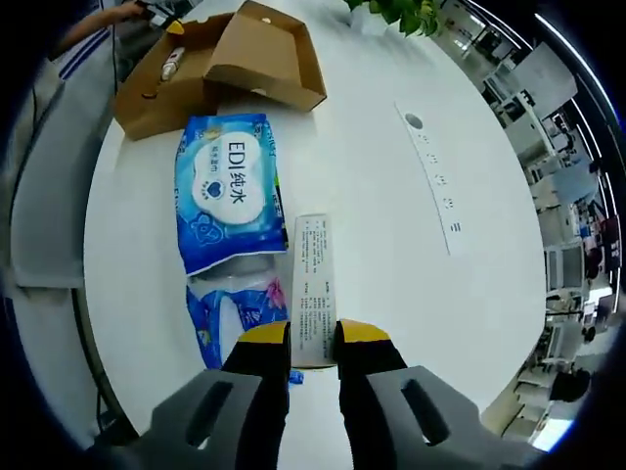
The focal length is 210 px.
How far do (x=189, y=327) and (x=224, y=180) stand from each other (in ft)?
0.55

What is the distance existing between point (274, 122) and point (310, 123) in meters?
0.05

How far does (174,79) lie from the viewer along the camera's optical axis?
0.493 ft

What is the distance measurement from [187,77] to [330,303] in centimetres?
27.3

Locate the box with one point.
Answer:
(210, 59)

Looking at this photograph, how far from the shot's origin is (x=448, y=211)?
28.6 cm

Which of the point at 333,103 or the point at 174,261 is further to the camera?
the point at 333,103

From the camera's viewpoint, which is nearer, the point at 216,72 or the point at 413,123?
the point at 216,72

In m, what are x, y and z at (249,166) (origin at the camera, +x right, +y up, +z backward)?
(-0.066, 0.067, -0.200)

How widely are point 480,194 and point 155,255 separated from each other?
1.840ft

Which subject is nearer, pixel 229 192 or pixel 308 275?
pixel 308 275

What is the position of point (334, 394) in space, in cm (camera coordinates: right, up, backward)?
(2.5, -20.1, -19.6)

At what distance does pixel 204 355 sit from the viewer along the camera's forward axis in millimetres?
140

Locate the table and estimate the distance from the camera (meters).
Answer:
(391, 196), 0.268 meters

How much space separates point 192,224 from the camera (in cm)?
16.9

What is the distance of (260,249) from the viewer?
17.8cm

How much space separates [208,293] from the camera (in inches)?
6.18

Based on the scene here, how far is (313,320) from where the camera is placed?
0.363 ft

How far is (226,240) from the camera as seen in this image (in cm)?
17.6
